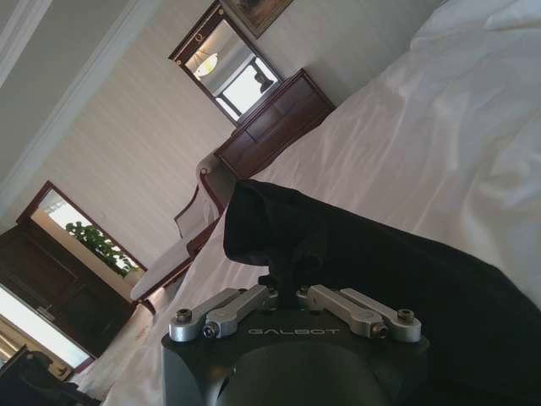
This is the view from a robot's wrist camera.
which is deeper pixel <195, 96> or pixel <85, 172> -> Pixel <85, 172>
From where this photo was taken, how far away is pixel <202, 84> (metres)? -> 3.45 meters
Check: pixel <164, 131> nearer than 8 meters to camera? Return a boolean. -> True
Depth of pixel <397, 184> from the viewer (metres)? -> 0.52 meters
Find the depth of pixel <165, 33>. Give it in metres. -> 3.34 meters
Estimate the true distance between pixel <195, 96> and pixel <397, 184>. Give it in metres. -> 3.39 meters
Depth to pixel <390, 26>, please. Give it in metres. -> 3.06 meters
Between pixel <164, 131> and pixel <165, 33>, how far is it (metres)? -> 1.01 meters
